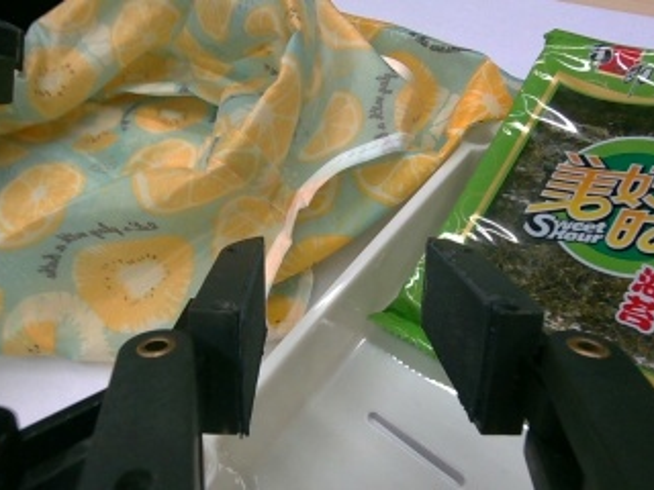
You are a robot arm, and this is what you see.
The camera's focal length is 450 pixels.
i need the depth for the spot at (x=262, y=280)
It's 0.093 meters away.
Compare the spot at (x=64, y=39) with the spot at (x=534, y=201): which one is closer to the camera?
That would be the spot at (x=534, y=201).
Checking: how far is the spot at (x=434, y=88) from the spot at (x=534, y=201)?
roughly 0.084 meters
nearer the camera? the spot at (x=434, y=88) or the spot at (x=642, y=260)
I'd say the spot at (x=642, y=260).
